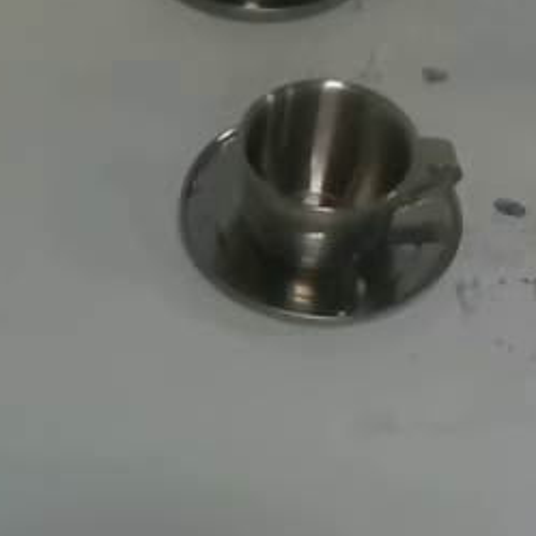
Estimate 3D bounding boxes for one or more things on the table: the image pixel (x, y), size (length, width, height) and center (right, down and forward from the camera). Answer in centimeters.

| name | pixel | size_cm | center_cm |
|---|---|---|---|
| metal saucer | [422, 240] | [9.4, 5.8, 1.9] | [1.4, -0.7, 45.0] |

